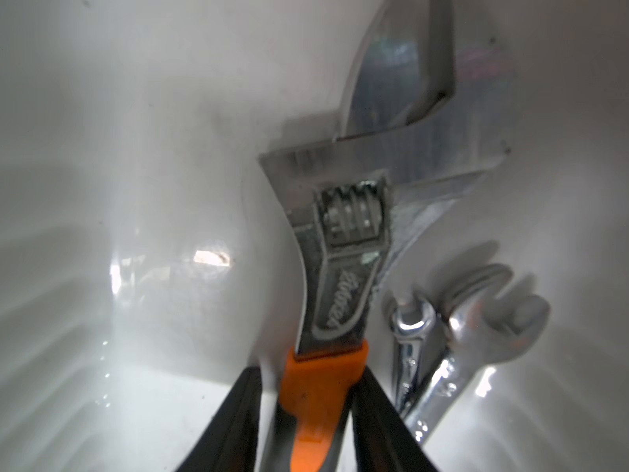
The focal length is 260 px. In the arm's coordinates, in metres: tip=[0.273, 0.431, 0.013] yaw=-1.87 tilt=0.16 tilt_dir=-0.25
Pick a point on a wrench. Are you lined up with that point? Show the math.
Wrench: at (481, 343)
Spot straight below the gripper: (291, 384)
Error right in the image ≈ 0.060 m
Error up in the image ≈ 0.022 m
Image right, in the arm's axes = (cos(yaw), sin(yaw)) = (cos(-1.87), sin(-1.87)) = (-0.295, -0.956)
Image up, in the arm's axes = (-sin(yaw), cos(yaw)) = (0.956, -0.295)
Move = error right × image right + error up × image up = 0.060 × (-0.295, -0.956) + 0.022 × (0.956, -0.295) = (0.003, -0.064) m
Goal = tip + move = (0.273, 0.431) + (0.003, -0.064) = (0.276, 0.367) m
Length of the move = √(0.003² + (-0.064)²) = 0.064 m
Lined up (within 0.02 m)? 0.064 ≥ 0.02, so no
